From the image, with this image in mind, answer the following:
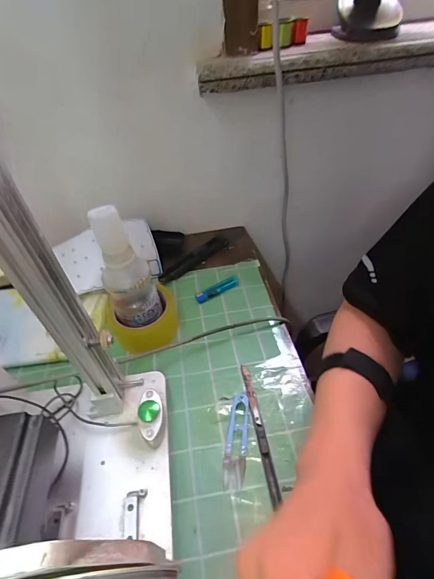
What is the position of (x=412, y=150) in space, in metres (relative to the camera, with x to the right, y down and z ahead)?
(0.351, -0.248, 0.575)

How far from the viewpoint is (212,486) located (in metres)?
0.34

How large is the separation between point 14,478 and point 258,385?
10.70 inches

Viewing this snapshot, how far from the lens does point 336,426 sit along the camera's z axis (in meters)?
0.26

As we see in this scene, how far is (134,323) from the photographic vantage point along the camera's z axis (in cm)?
45.0

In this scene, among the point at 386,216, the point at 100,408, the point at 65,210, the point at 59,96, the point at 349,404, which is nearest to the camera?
the point at 349,404

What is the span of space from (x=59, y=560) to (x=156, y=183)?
0.52 m

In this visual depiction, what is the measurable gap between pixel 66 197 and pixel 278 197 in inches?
15.23

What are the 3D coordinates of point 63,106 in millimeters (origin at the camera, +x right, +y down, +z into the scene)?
(-211, -252, 442)

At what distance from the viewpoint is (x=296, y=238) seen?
2.236 feet

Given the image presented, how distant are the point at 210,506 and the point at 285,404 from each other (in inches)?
5.53

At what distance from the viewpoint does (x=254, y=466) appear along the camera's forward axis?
354 mm

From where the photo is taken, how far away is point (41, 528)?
0.30 metres

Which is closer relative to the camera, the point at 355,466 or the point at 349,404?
the point at 355,466

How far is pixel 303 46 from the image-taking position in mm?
478

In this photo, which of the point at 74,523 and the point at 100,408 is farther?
the point at 100,408

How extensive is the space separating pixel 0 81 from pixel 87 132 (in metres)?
0.11

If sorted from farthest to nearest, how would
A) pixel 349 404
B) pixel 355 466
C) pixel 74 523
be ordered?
1. pixel 74 523
2. pixel 349 404
3. pixel 355 466

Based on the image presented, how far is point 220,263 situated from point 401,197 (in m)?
0.38

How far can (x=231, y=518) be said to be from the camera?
12.62 inches

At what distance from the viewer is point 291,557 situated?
0.17 m

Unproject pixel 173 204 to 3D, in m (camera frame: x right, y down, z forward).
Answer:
(-0.082, -0.160, 0.604)

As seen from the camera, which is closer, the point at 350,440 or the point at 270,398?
the point at 350,440
